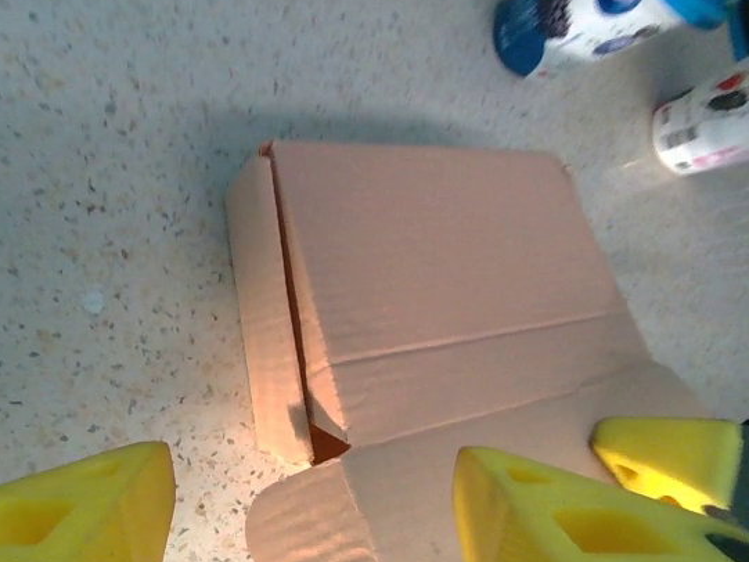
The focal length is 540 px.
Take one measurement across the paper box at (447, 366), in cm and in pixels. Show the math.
Real size ≈ 15.7 cm
Opposite edges: (250, 378), (646, 355)
Size in pixels = √((646 − 250)² + (378 − 355)²) = 397 px
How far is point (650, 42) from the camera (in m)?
0.464
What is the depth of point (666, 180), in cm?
43.0
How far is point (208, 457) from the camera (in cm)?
18.9
